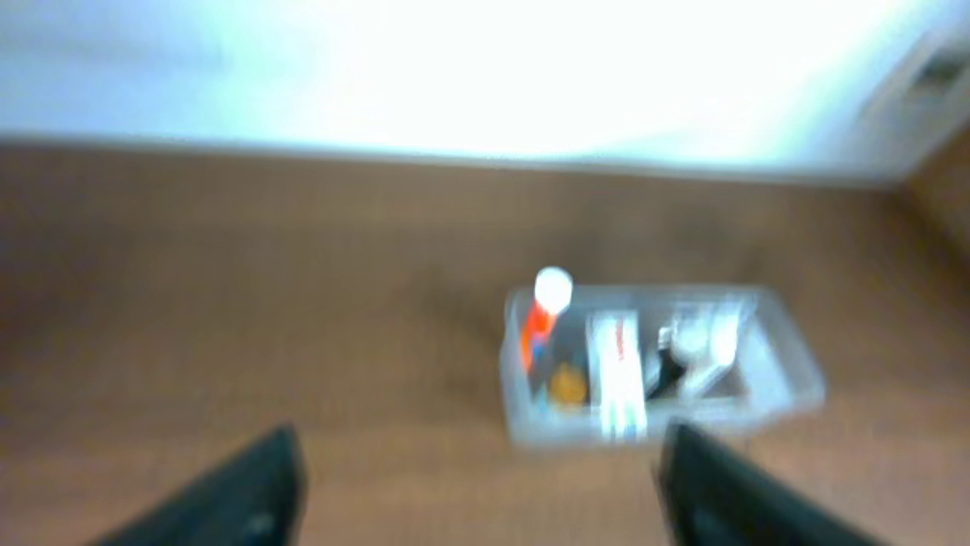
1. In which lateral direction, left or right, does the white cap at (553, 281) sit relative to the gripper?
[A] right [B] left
[A] right
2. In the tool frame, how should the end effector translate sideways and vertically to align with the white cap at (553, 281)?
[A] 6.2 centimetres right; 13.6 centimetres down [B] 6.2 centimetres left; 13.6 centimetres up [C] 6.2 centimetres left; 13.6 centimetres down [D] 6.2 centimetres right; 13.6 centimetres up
[A] 6.2 centimetres right; 13.6 centimetres down
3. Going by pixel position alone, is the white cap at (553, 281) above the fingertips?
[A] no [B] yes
[B] yes
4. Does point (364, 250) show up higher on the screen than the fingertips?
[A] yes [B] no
[A] yes
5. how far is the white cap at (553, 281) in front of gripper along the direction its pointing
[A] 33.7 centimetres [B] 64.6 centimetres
[A] 33.7 centimetres
